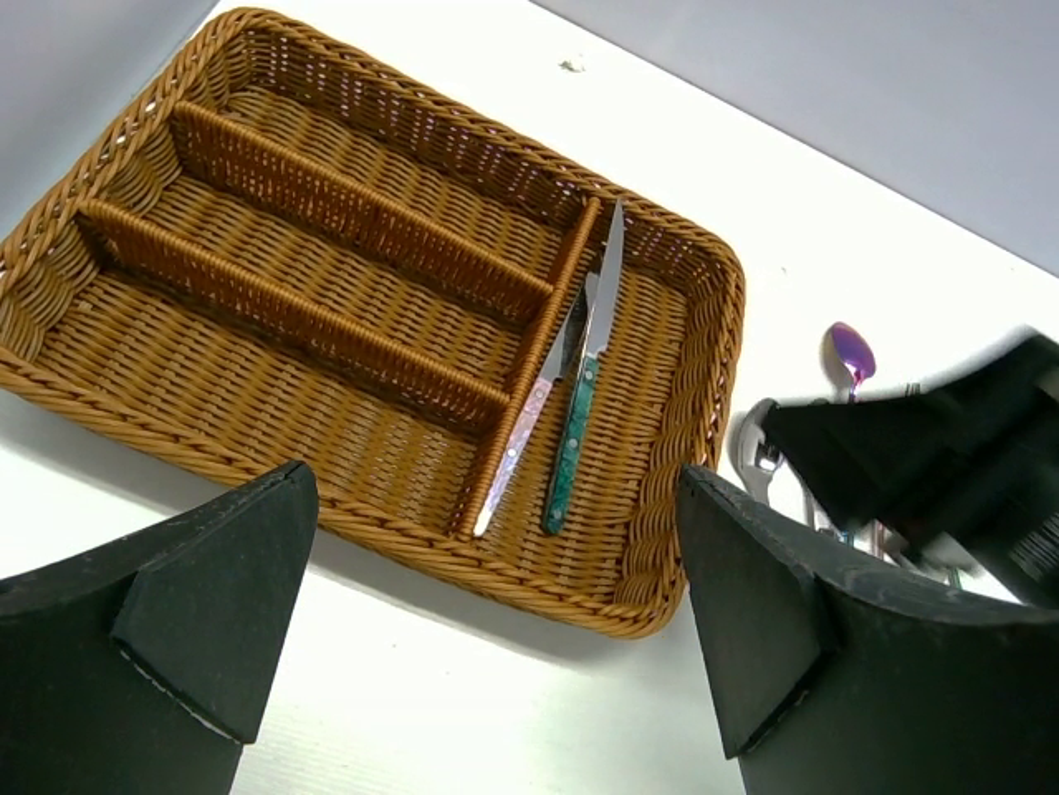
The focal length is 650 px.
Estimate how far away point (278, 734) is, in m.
0.332
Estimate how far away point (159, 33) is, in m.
0.470
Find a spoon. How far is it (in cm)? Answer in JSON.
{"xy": [851, 348], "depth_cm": 53.8}
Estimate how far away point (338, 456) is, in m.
0.386
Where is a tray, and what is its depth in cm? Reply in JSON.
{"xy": [306, 260], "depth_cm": 42.3}
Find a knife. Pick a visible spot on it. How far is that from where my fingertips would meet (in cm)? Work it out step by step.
Where the fingertips would meet: at (493, 477), depth ≈ 14.9 cm
Knife: at (601, 285), depth ≈ 43.6 cm
Ahead = object depth − fingertip depth = 43.6 − 14.9 = 28.7 cm
Right of the fingertips ≈ 6.2 cm
Down from the fingertips ≈ -9.6 cm
Distance = √(ahead² + right² + down²) = √(28.7² + 6.2² + (-9.6)²) = 30.9 cm
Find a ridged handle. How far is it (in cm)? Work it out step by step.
Pixel: (556, 505)
Opposite edges: (551, 532), (590, 355)
Apparent size = √((590 − 551)² + (532 − 355)²) = 181 px
Physical size ≈ 11.6 cm
Depth = focal length × physical size / apparent size = 650 × 11.6 / 181 = 41.7 cm
